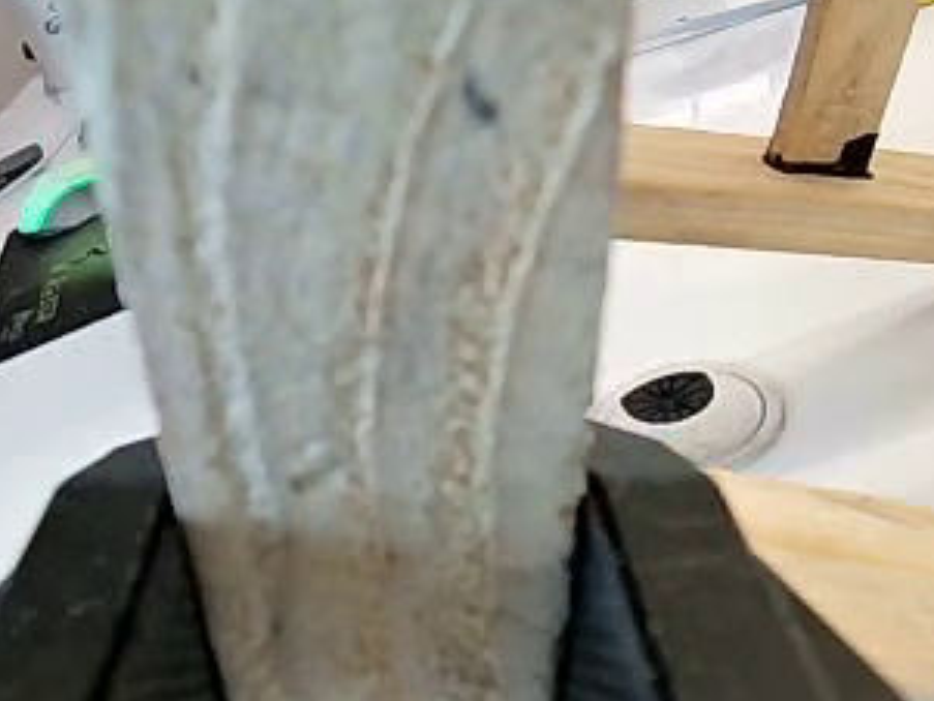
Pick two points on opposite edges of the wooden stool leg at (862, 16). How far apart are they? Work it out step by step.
True size ≈ 2.5 cm
Endpoints: (811, 0), (908, 31)
Size in pixels = √((908 − 811)² + (31 − 0)²) = 102 px
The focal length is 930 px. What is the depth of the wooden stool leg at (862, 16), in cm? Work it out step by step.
Depth = focal length × true size / size in pixels = 930 × 2.5 / 102 = 22.8 cm
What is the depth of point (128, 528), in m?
0.07
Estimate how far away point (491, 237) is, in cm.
6.0
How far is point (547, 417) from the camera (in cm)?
6.5
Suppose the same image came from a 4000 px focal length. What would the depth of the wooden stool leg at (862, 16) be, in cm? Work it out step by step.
Depth = focal length × true size / size in pixels = 4000 × 2.5 / 102 = 98.0 cm
